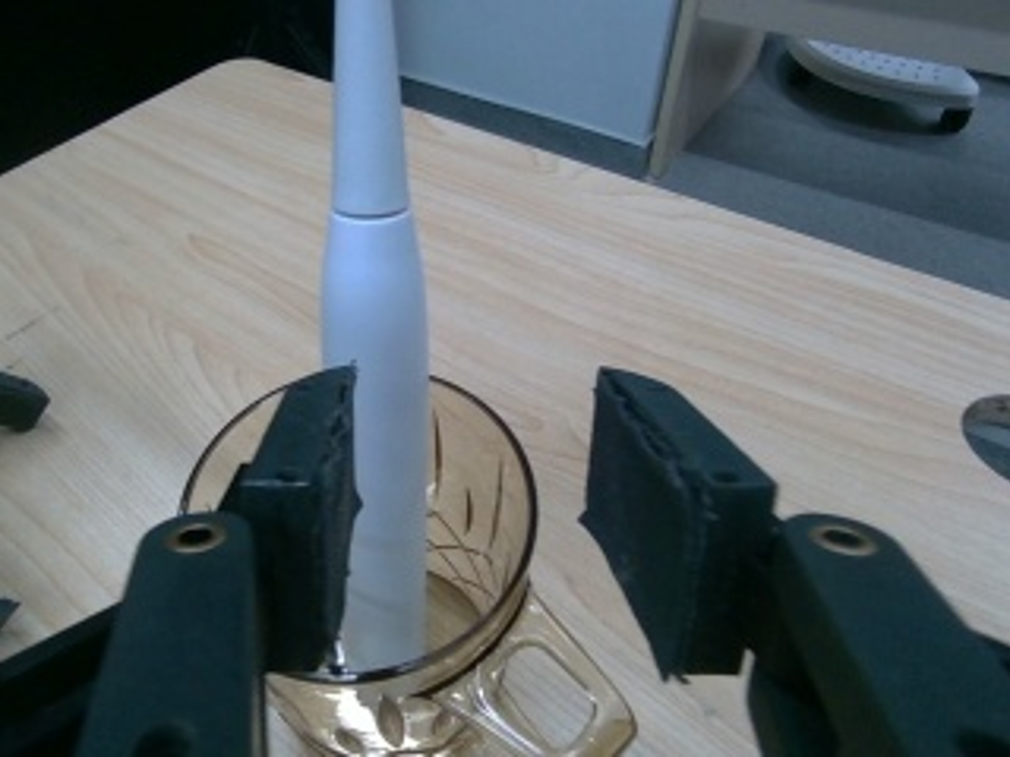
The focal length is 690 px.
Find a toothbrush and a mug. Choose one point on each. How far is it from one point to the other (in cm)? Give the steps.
Toothbrush: at (377, 332), depth ≈ 14.1 cm
Mug: at (490, 629), depth ≈ 13.2 cm
Gap across the image ≈ 6.2 cm
Depth gap = 14.1 - 13.2 = 0.9 cm
Total distance = √(gap across the image² + depth gap²) = √(6.2² + 0.9²) = 6.3 cm
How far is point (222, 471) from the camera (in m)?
0.160
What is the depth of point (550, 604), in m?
0.233
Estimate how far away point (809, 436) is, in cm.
27.3
